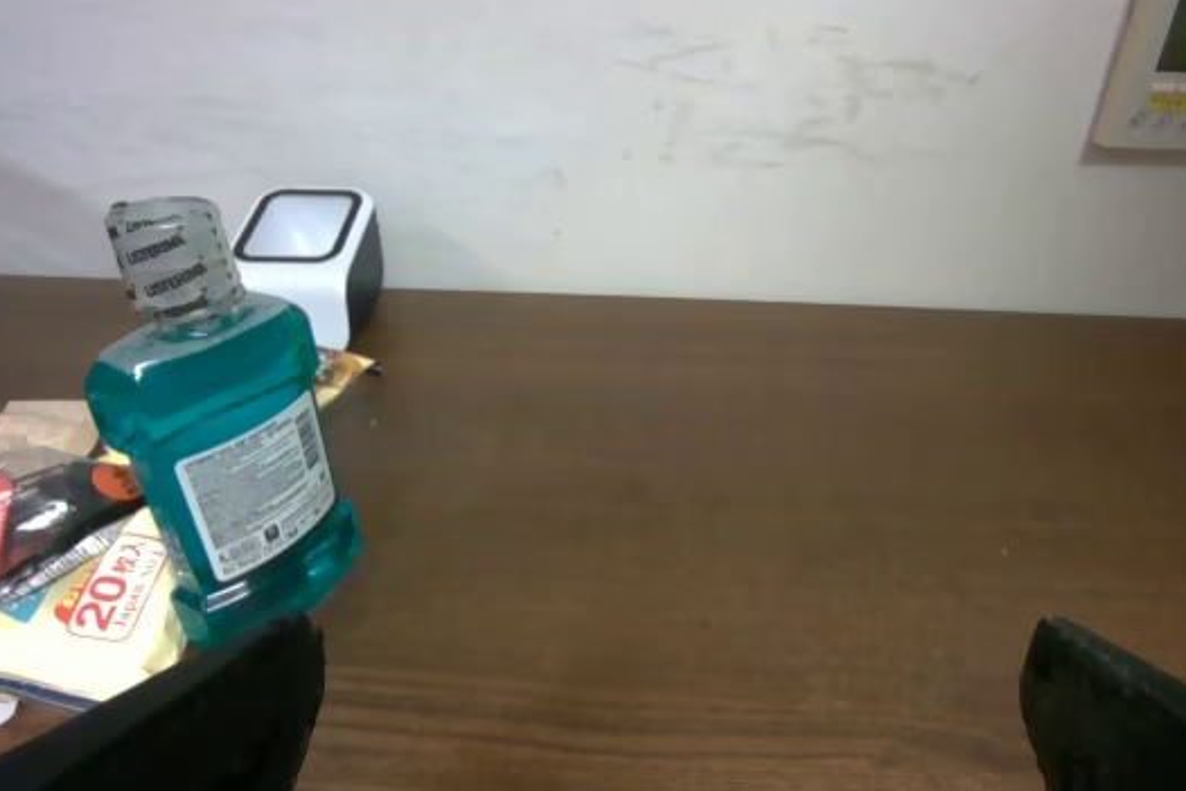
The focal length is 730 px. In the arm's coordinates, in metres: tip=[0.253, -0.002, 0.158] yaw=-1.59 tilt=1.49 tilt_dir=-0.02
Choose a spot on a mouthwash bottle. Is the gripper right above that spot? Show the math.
Mouthwash bottle: at (197, 386)
Spot straight below the gripper: below the image
Error right in the image ≈ -0.161 m
Error up in the image ≈ 0.147 m
Image right, in the arm's axes = (cos(yaw), sin(yaw)) = (cos(-1.59), sin(-1.59)) = (-0.019, -1.000)
Image up, in the arm's axes = (-sin(yaw), cos(yaw)) = (1.000, -0.019)
Move = error right × image right + error up × image up = -0.161 × (-0.019, -1.000) + 0.147 × (1.000, -0.019) = (0.150, 0.158) m
Goal = tip + move = (0.253, -0.002) + (0.150, 0.158) = (0.403, 0.156) m
Distance to move = √(0.150² + 0.158²) = 0.218 m
Lined up (within 0.02 m)? 0.218 ≥ 0.02, so no
